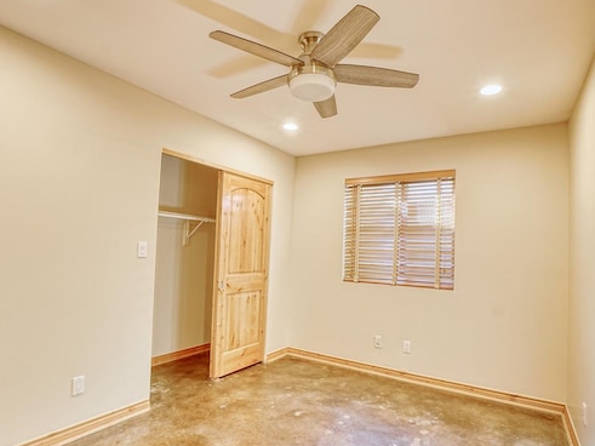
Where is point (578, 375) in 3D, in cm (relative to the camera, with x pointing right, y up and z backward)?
(192, -104, -244)

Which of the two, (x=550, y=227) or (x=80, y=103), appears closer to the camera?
(x=80, y=103)

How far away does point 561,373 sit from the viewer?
3034mm

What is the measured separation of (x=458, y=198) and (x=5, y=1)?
3.63 meters

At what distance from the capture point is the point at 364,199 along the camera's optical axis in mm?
4199

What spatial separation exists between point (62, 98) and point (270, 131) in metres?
1.85

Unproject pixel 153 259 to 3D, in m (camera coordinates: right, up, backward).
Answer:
(-1.16, -0.30, -2.95)

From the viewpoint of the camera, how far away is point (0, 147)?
212cm

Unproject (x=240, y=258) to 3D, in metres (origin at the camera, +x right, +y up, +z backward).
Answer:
(-0.60, -0.38, -3.87)

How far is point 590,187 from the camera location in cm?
218

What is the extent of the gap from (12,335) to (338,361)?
3.09 meters

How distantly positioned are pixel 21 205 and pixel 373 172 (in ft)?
10.5

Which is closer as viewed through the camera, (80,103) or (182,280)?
(80,103)

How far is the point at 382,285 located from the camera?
13.0 feet

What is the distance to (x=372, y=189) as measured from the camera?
13.6 feet

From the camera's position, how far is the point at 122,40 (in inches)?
87.7

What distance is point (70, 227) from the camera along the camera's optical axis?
242 cm

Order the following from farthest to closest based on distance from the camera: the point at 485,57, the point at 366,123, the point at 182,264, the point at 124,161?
the point at 182,264
the point at 366,123
the point at 124,161
the point at 485,57

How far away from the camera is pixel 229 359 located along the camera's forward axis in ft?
12.2

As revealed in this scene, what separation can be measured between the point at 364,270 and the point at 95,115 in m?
2.94

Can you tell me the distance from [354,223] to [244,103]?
1.89 metres

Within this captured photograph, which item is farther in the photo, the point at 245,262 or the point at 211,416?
the point at 245,262

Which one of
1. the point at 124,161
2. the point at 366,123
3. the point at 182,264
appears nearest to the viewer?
the point at 124,161
